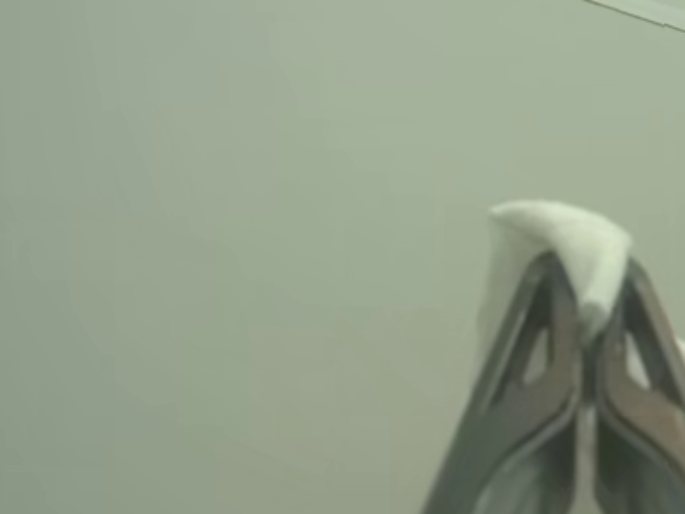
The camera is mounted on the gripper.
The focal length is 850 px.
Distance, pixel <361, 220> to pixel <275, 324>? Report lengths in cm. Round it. around 8 centimetres
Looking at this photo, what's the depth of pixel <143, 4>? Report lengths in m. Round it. around 0.52 metres
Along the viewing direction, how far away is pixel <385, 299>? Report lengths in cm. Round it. around 51 centimetres
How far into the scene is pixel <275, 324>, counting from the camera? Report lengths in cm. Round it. around 51 centimetres
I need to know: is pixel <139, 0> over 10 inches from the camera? yes
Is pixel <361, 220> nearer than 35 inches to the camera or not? yes
